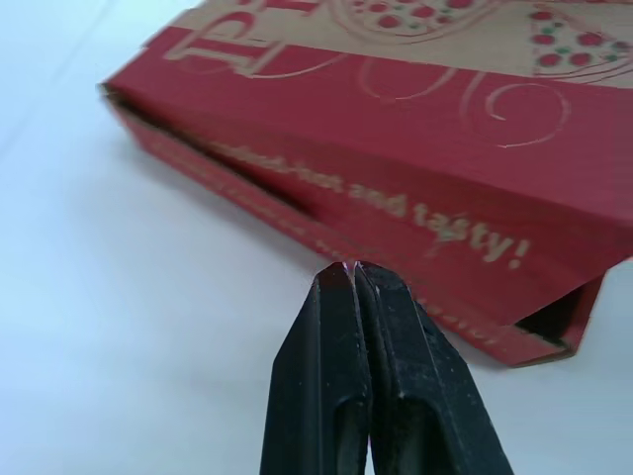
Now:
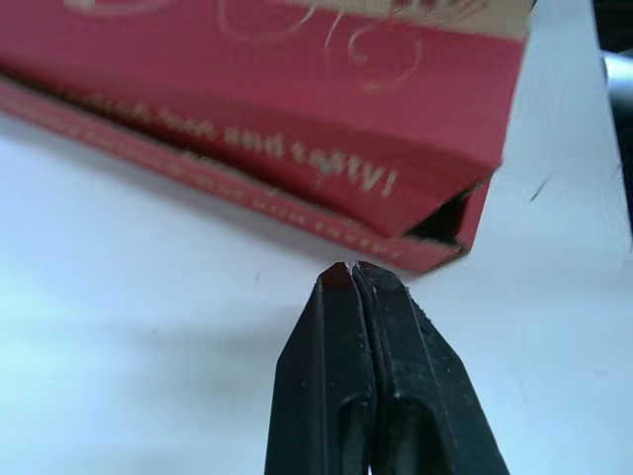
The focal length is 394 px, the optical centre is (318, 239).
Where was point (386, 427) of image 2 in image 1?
on the gripper
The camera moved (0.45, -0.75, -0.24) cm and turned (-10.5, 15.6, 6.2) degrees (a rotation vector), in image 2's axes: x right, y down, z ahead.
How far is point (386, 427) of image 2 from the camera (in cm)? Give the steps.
In image 1: it moves with the camera, so can't triangulate
Depth: about 5.9 cm
